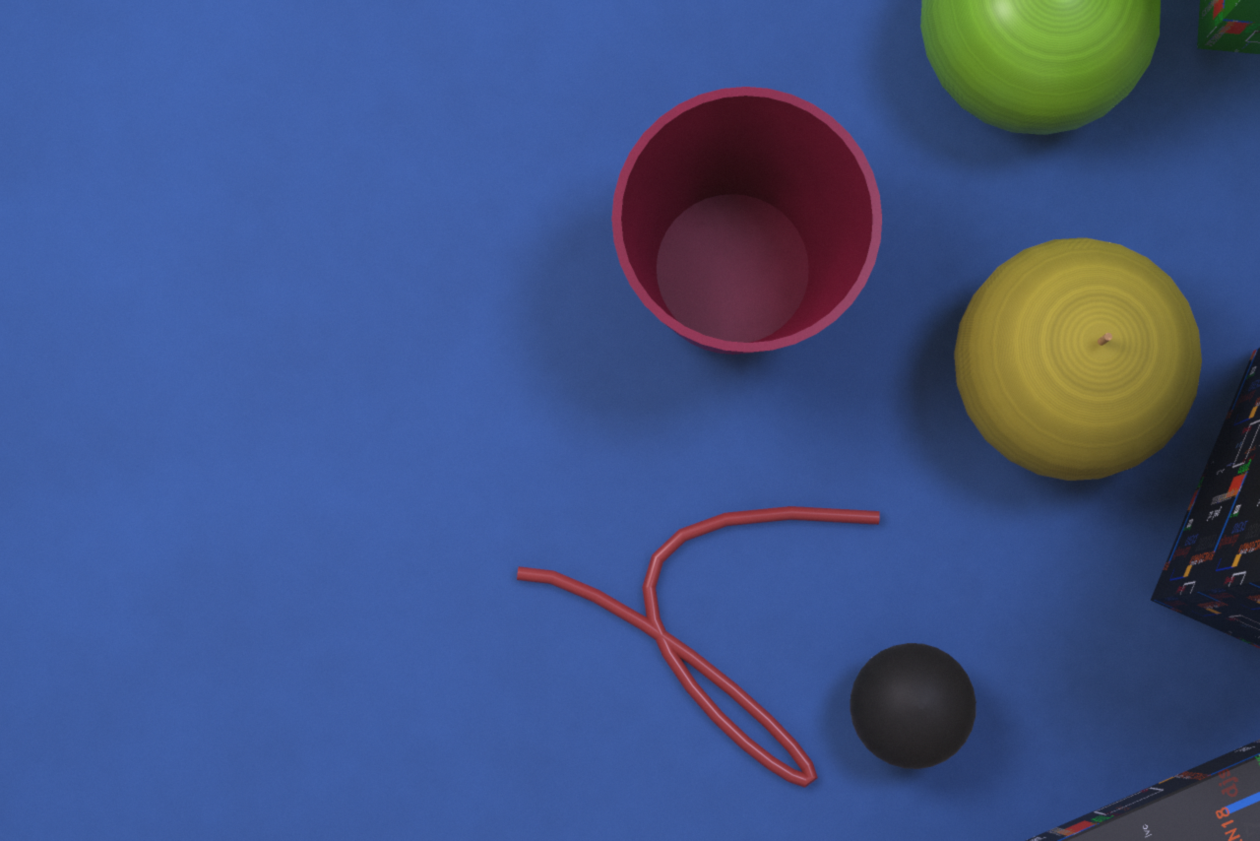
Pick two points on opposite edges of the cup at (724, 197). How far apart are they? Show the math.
Real span ≈ 8.6 cm
Edge pixels: (652, 125), (841, 313)
Span in the image = √((841 − 652)² + (313 − 125)²) = 267 px
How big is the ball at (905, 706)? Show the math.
Real span ≈ 4.2 cm
Edge pixels: (850, 706), (976, 706)
Span in the image = 976 − 850 = 126 px
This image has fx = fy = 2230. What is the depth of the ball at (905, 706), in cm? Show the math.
Depth = focal length × real span / span in the image = 2230 × 4.2 / 126 = 74.3 cm
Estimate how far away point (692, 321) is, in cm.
79.4
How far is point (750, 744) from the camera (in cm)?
77.6
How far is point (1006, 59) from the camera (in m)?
0.744
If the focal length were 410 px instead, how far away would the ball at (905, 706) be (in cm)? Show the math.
Depth = focal length × real span / span in the image = 410 × 4.2 / 126 = 13.7 cm
